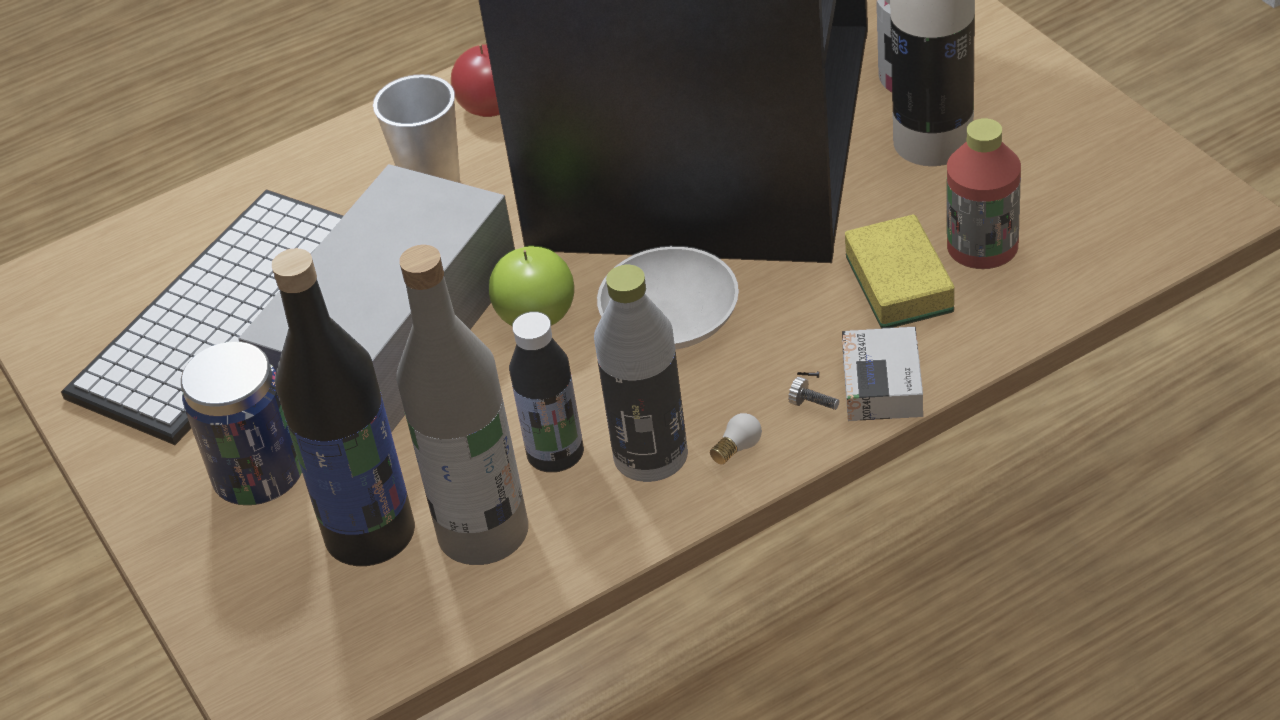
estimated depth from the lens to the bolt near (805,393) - 1.83 m
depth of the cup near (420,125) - 1.98 m
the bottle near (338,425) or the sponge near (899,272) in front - the bottle
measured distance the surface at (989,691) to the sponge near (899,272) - 0.73 m
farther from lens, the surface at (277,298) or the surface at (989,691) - the surface at (989,691)
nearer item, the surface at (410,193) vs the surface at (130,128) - the surface at (410,193)
